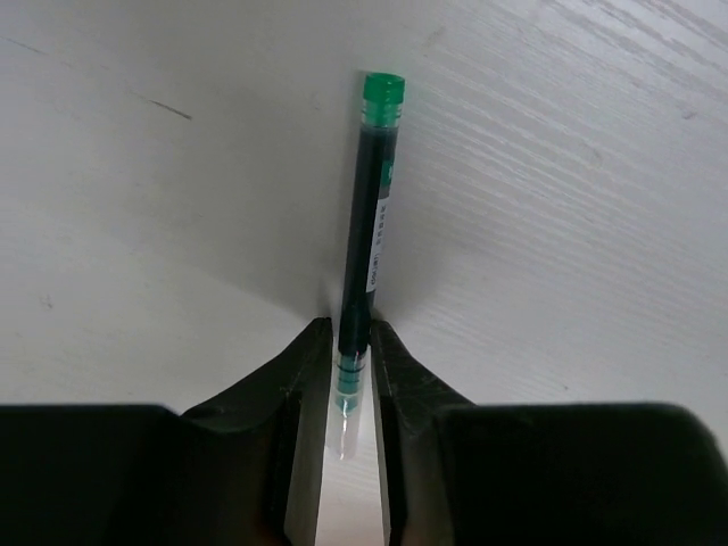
Need the farther of the white counter at (569, 171) and point (528, 399) from the camera.
Point (528, 399).
From the camera's viewpoint, is point (15, 234) closer in than point (233, 109)?
No.
How far from the white counter at (569, 171) is the dark pen at (369, 216)? No need to be exact.
About 5 cm.
